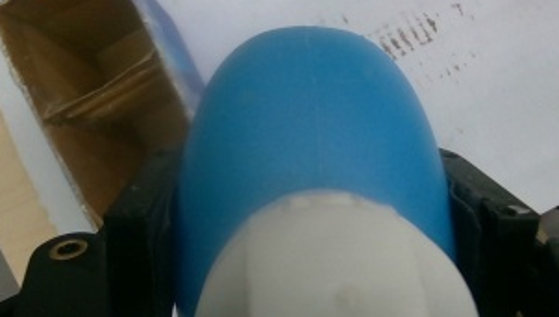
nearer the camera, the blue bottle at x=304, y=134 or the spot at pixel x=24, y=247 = The blue bottle at x=304, y=134
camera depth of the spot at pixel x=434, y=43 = 443 mm
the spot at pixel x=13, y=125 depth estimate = 456 mm
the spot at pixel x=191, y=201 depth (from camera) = 83 mm
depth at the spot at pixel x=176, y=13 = 443 mm
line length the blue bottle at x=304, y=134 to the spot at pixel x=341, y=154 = 8 mm
